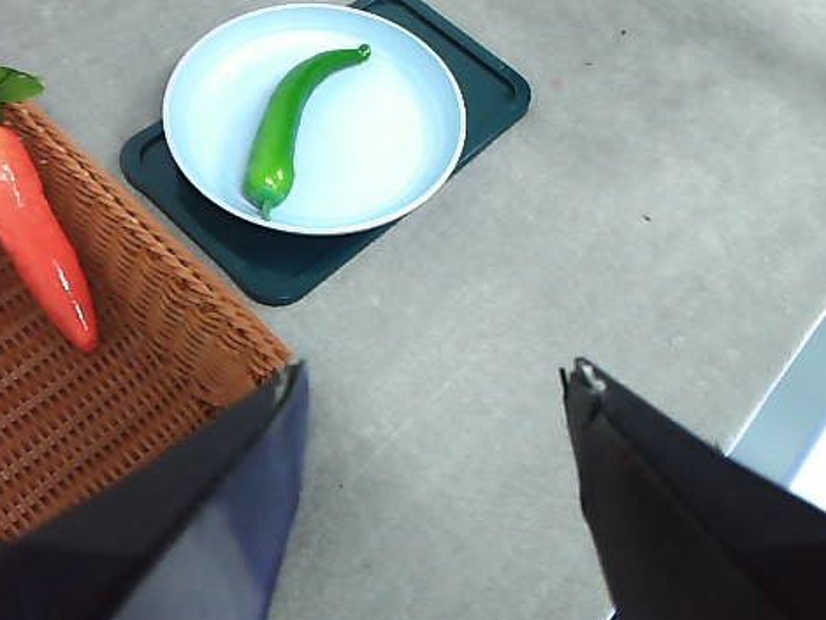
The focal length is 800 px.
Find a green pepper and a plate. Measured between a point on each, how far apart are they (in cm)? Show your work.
Green pepper: pixel (269, 180), depth: about 50.1 cm
Plate: pixel (382, 132), depth: about 56.9 cm
Offset in the image plane: about 7.6 cm
Depth offset = 56.9 - 50.1 = 6.8 cm
Distance = sqrt(offset in the image plane^2 + depth offset^2) = sqrt(7.6^2 + 6.8^2) = 10.2 cm
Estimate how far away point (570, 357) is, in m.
0.49
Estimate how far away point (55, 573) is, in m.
0.06
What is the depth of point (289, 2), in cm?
63.7
